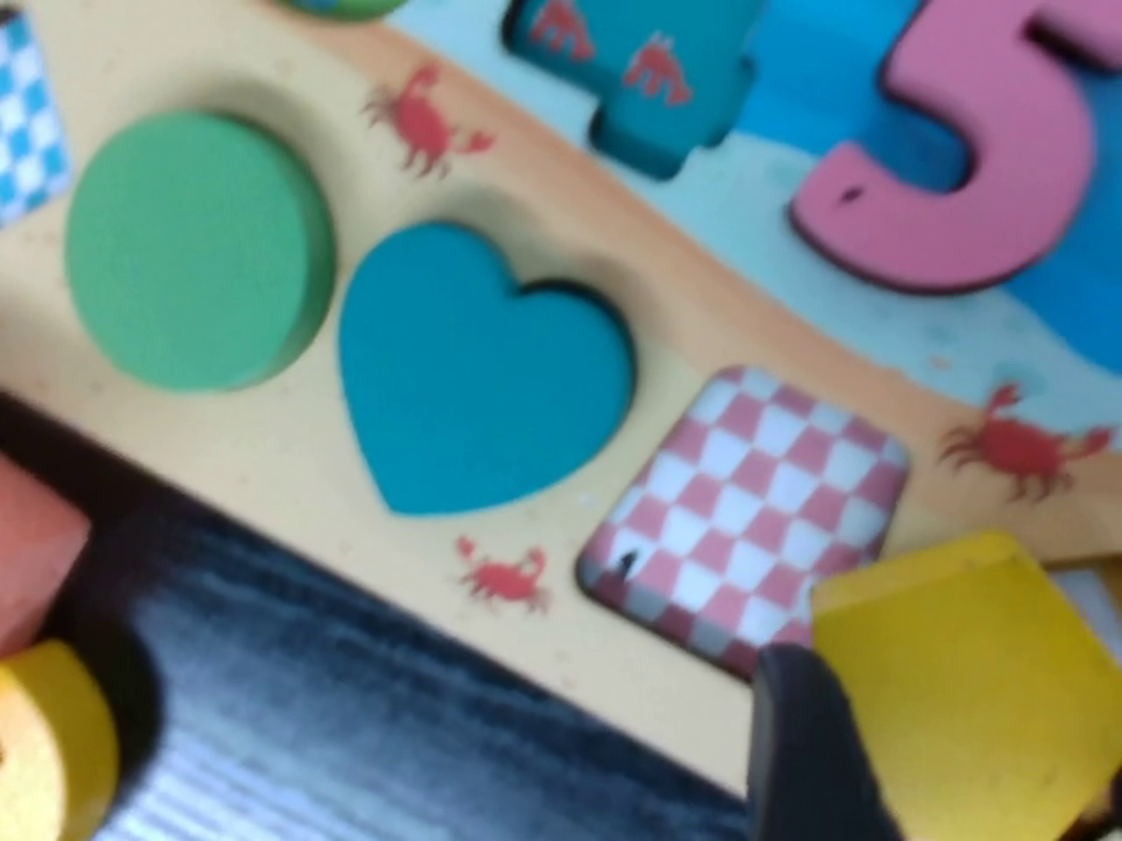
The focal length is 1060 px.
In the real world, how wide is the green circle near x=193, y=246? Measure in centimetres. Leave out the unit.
2.4
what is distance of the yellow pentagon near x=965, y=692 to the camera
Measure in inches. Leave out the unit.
3.3
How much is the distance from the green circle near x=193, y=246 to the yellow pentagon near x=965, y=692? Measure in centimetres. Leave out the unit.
7.3
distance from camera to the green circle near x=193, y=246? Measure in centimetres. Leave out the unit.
9.0
